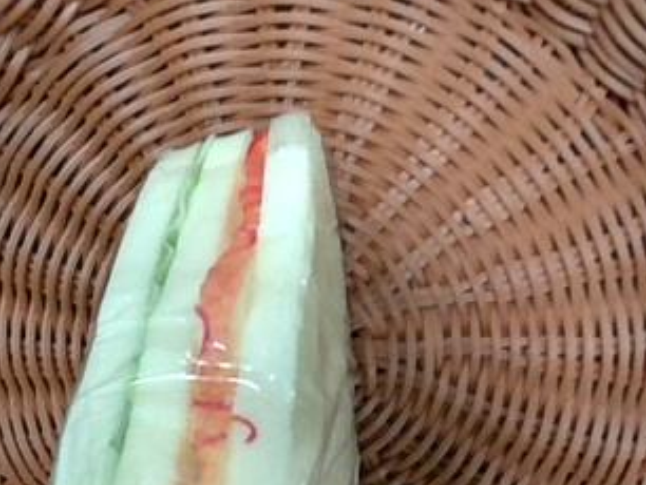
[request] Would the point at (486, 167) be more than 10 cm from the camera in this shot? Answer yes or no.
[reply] Yes.
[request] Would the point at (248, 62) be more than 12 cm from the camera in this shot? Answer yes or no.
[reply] Yes.
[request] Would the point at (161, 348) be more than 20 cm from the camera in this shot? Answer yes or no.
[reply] No.
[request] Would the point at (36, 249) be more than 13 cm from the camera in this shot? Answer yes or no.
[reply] Yes.
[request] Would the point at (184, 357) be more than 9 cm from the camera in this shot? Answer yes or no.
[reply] Yes.
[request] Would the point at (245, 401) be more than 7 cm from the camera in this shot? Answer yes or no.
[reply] Yes.
